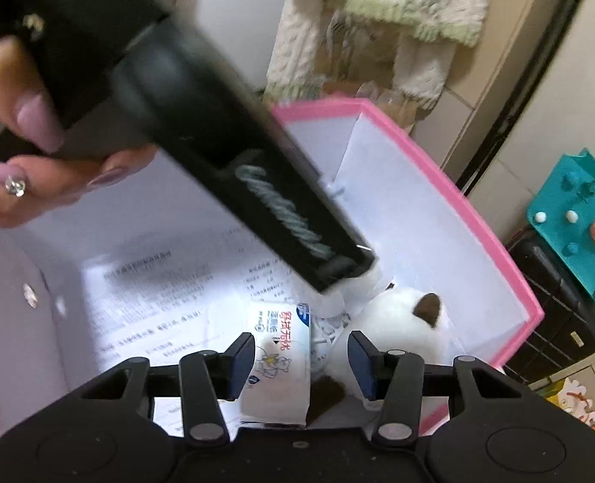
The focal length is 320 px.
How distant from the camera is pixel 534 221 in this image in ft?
1.837

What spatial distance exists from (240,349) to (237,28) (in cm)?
132.9

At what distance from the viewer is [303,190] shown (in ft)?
0.243

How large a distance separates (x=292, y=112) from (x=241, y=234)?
112mm

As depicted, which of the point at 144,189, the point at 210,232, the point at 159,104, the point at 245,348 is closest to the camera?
the point at 159,104

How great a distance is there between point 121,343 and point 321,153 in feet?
0.700

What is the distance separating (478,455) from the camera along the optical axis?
0.044 metres

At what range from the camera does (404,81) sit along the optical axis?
895mm

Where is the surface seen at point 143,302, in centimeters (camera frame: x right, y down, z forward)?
(-11.6, 4.4, 21.8)

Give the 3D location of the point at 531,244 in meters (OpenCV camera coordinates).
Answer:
(0.507, -0.005, 0.558)

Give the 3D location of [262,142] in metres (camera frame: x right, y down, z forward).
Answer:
(-0.007, -0.021, 0.065)

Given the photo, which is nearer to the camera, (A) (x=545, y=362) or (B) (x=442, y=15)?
(A) (x=545, y=362)

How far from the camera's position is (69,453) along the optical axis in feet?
0.133

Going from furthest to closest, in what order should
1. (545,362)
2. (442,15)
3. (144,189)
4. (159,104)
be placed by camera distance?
(442,15), (545,362), (144,189), (159,104)

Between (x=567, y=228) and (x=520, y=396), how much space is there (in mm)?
663

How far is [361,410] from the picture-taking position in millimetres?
192

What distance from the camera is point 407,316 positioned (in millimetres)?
176

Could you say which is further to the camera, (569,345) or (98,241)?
(569,345)

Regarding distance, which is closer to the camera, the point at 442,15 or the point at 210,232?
the point at 210,232

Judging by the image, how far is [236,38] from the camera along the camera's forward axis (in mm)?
1100

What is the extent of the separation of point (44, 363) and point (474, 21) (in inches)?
39.75

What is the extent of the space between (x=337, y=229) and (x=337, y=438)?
52mm

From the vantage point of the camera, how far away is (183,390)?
0.073m
